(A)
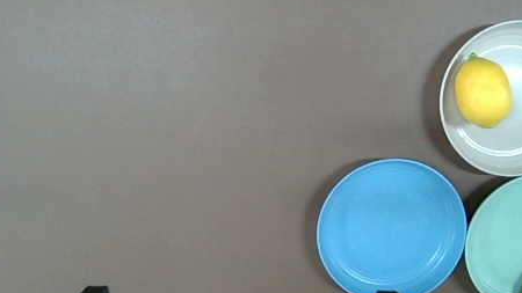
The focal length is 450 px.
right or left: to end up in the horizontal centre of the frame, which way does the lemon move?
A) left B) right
A

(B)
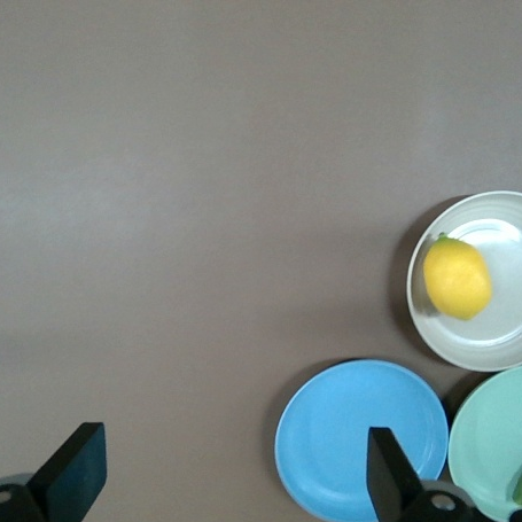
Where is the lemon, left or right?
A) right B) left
A

